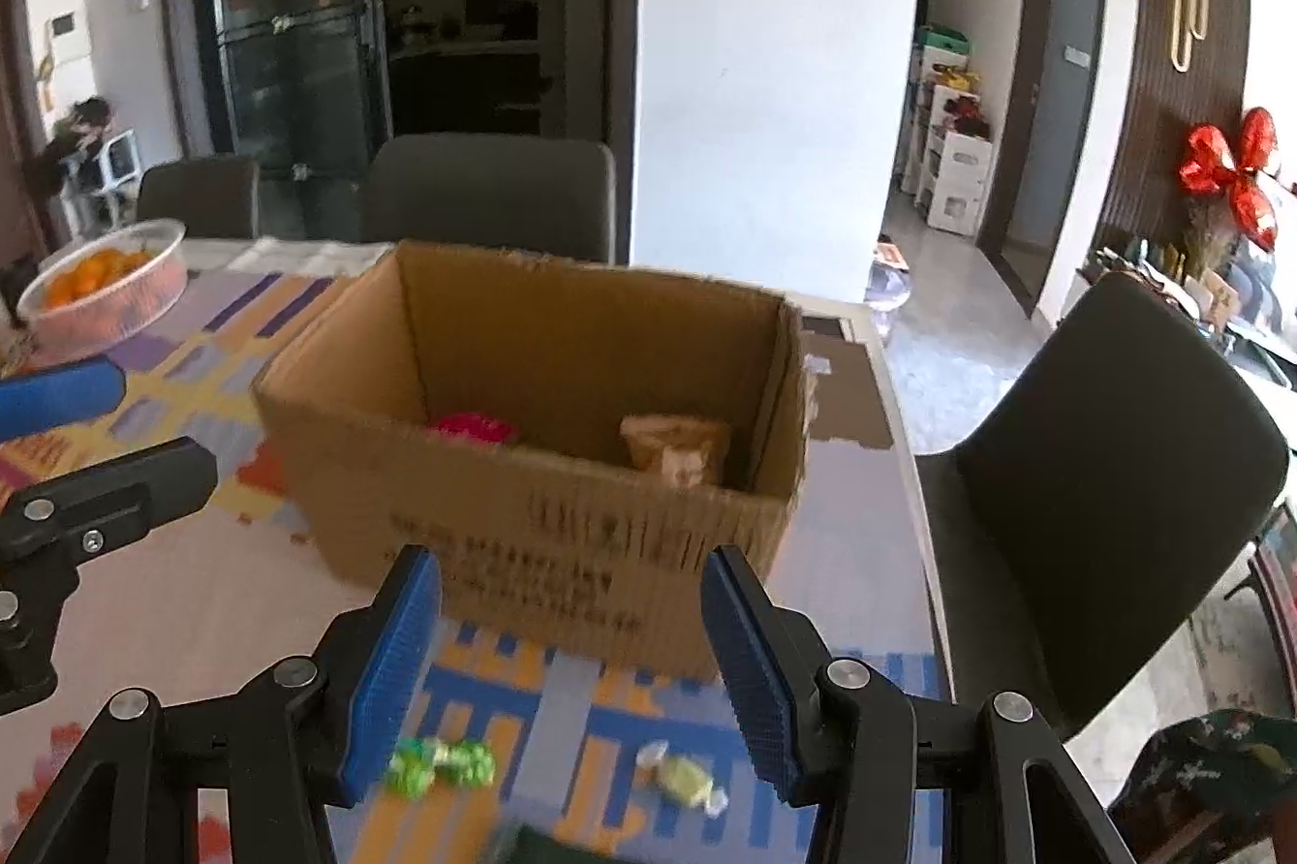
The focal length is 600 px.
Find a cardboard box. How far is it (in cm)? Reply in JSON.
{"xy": [570, 549], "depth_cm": 22.9}
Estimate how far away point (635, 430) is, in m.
0.343
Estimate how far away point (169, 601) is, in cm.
30.6
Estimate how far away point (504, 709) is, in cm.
27.2
